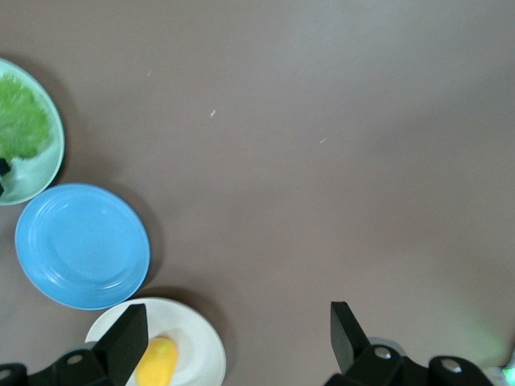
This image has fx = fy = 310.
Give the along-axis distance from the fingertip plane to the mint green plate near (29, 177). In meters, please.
~0.283 m

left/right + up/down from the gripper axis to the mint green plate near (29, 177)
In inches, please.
12.3 in left, 2.0 in up

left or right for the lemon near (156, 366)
left

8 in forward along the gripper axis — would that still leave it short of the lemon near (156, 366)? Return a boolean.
true

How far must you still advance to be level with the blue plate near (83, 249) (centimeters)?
~30.5 cm

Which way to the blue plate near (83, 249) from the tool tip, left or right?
left

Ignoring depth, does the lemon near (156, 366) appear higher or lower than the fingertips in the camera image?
lower

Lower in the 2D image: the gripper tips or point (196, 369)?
point (196, 369)

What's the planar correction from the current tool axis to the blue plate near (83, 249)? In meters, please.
0.255 m left, 0.060 m down

